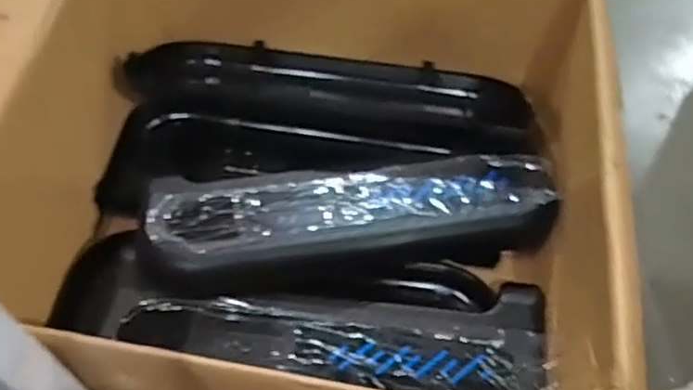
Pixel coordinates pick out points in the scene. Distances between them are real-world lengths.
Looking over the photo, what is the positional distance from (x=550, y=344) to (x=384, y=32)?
46.3 centimetres

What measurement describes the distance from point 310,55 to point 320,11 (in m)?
0.062

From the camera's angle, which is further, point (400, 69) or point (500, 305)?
point (400, 69)

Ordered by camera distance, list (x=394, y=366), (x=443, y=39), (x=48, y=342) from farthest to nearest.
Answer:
(x=443, y=39)
(x=394, y=366)
(x=48, y=342)

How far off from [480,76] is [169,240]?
18.35 inches

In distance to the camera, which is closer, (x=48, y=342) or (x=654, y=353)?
(x=48, y=342)

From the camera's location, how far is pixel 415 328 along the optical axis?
0.730 metres

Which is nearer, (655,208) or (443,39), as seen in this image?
(443,39)

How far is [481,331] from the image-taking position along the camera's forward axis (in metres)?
0.723

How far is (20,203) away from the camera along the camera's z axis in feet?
2.086

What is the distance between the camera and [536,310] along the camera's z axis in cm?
73.7

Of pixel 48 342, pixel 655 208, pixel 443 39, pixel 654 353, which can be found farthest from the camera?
pixel 655 208

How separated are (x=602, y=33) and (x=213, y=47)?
19.63 inches

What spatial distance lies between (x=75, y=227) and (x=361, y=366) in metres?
0.353

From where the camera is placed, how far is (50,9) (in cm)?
67.1

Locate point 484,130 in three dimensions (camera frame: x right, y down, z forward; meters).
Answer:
(0.179, -0.083, 0.878)

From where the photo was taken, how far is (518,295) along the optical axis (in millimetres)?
744

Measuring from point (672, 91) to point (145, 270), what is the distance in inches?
43.31

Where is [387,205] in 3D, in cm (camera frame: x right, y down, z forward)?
(4.6, 1.2, 76.1)

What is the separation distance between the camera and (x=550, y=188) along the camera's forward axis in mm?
786

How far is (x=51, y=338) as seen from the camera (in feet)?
1.592

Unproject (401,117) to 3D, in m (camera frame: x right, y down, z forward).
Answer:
(0.073, -0.103, 0.904)

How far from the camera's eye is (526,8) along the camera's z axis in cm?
82.8
